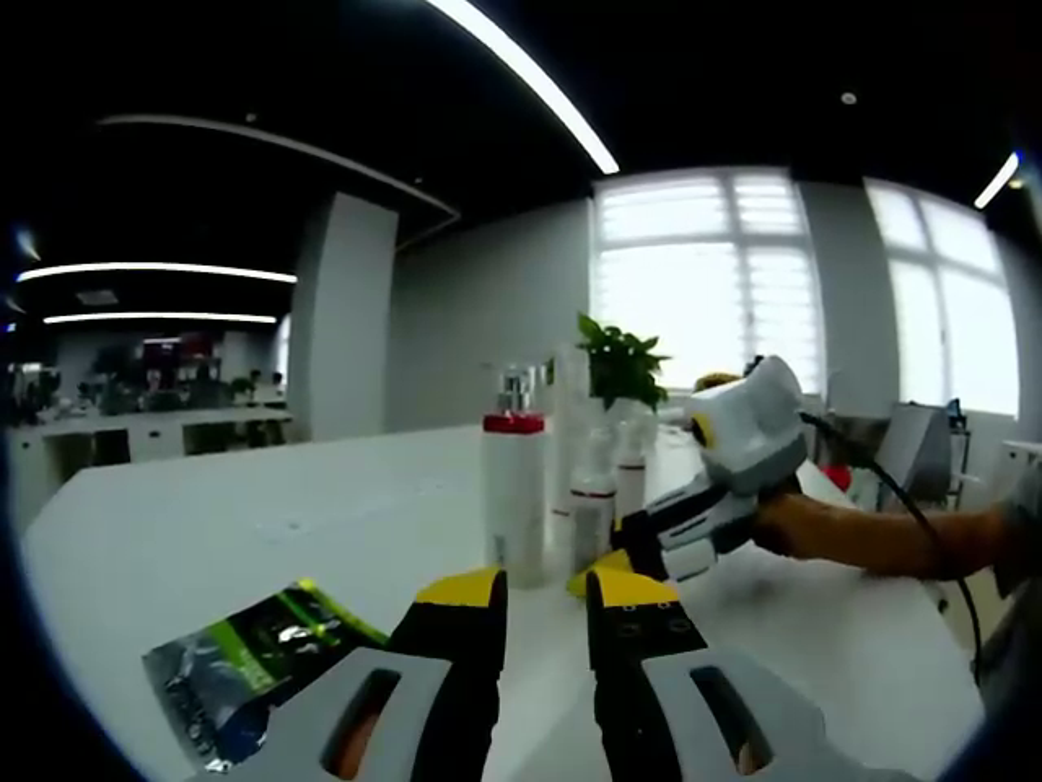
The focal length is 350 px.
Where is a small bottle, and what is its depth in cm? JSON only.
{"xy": [512, 440], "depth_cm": 23.4}
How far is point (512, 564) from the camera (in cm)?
23.7
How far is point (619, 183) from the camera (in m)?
2.31
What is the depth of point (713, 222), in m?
1.99
